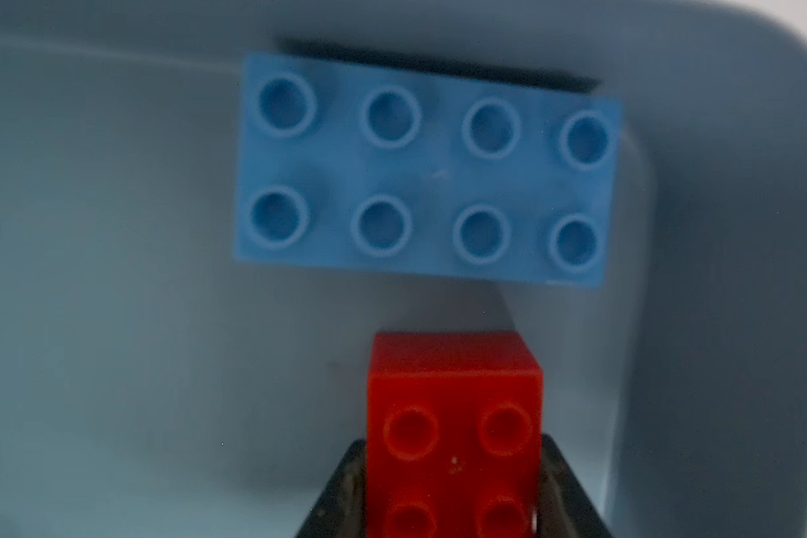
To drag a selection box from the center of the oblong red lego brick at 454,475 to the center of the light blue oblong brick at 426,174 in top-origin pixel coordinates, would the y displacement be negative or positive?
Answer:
negative
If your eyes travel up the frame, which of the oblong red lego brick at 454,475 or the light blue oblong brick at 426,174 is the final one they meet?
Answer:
the light blue oblong brick
